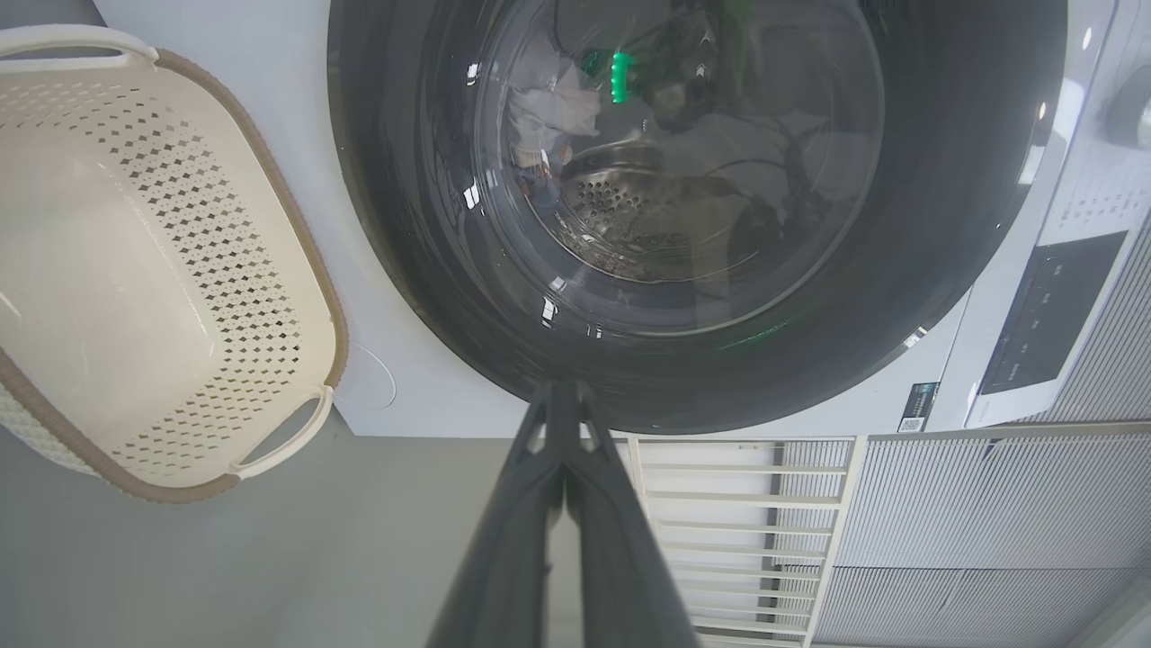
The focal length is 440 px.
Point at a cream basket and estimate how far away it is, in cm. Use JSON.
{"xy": [173, 336], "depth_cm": 39.6}
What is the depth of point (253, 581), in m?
0.43
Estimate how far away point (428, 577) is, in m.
0.73
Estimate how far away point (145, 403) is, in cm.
36.3
